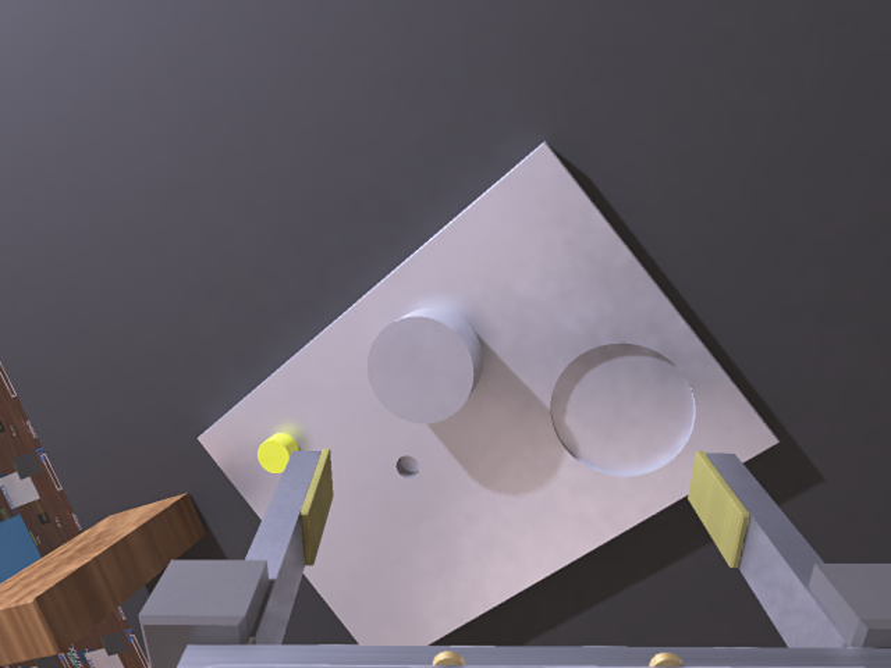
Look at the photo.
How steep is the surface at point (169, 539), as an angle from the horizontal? 90 degrees
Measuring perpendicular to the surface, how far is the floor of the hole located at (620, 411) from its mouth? 0.003 m
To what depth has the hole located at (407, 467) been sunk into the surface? 0.005 m
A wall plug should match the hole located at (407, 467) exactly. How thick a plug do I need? 0.009 m
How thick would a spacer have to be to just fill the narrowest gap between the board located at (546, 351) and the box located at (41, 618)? 0.029 m
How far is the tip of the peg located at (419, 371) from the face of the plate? 0.017 m
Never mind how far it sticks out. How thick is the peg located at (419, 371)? 0.037 m
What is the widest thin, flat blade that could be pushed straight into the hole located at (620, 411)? 0.047 m
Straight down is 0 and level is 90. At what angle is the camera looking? 18 degrees
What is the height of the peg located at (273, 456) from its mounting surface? 0.008 m
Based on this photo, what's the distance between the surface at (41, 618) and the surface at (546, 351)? 0.186 m
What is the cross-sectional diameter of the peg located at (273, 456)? 0.014 m
